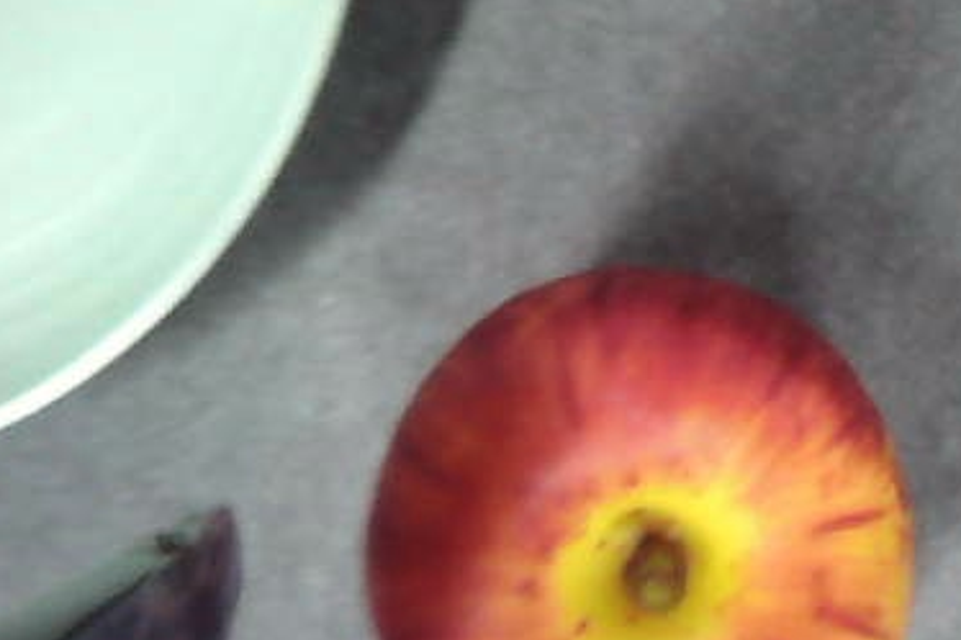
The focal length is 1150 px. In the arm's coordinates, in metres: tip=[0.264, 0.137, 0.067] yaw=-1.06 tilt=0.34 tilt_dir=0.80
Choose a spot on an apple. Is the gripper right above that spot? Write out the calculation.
Apple: at (641, 556)
Where the gripper would land: (646, 538)
Error right in the picture ≈ -0.001 m
Error up in the picture ≈ -0.003 m
Picture right, in the arm's axes = (cos(yaw), sin(yaw)) = (cos(-1.06), sin(-1.06)) = (0.489, -0.872)
Picture up, in the arm's axes = (-sin(yaw), cos(yaw)) = (0.872, 0.489)
Move = error right * picture right + error up * picture up = -0.001 * (0.489, -0.872) + (-0.003) * (0.872, 0.489) = (-0.003, -0.001) m
Target = tip + move = (0.264, 0.137) + (-0.003, -0.001) = (0.261, 0.136) m
Length of the move = sqrt((-0.003)^2 + (-0.001)^2) = 0.003 m
Lined up (within 0.02 m)? 0.003 < 0.02, so yes
